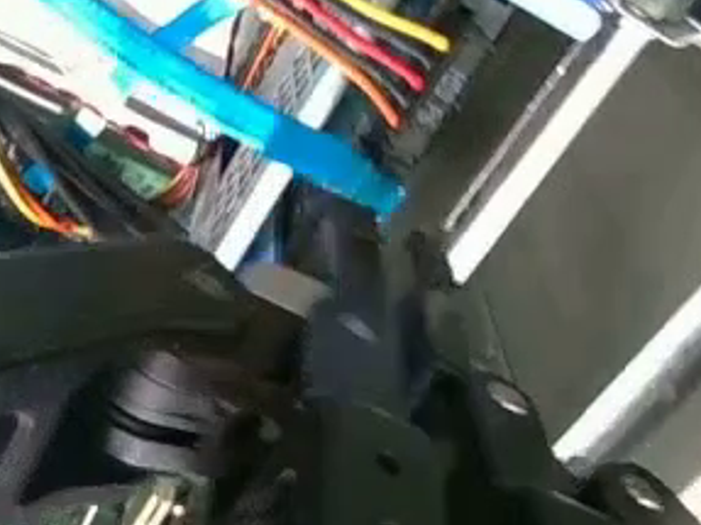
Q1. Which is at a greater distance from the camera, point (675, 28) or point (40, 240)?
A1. Point (40, 240)

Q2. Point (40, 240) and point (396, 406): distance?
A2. Approximately 9.5 in

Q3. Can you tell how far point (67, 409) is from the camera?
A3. Approximately 3.8 in

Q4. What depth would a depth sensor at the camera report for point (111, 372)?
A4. Approximately 3.9 in

